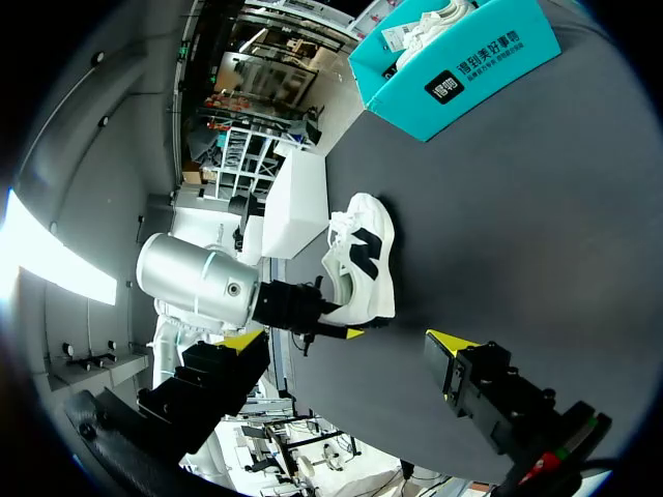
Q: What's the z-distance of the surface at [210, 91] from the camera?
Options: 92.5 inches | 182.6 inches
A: 92.5 inches
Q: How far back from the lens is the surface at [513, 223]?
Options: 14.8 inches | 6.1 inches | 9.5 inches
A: 9.5 inches
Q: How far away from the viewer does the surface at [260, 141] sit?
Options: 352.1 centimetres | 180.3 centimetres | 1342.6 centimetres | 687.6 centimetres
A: 352.1 centimetres
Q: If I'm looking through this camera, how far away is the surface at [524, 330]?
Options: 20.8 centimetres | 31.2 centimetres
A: 20.8 centimetres
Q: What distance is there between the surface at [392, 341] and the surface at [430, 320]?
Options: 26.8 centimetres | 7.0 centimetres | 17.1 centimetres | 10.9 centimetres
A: 10.9 centimetres
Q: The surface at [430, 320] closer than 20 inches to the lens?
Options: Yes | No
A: Yes
